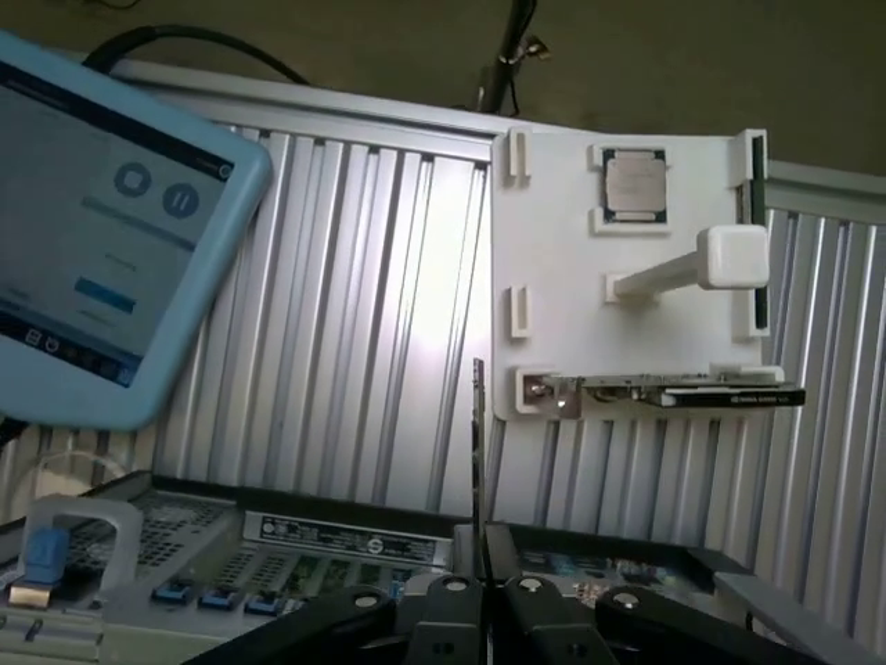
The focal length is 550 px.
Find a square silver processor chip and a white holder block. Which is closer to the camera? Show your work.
Square silver processor chip: at (634, 173), depth ≈ 38.3 cm
White holder block: at (730, 256), depth ≈ 25.1 cm
Compare the depths: 25.1 < 38.3
Closer: white holder block
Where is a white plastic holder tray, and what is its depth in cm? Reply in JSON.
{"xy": [564, 319], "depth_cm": 39.2}
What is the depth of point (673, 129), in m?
1.32
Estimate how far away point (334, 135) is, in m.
0.40
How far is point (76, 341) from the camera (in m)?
0.35
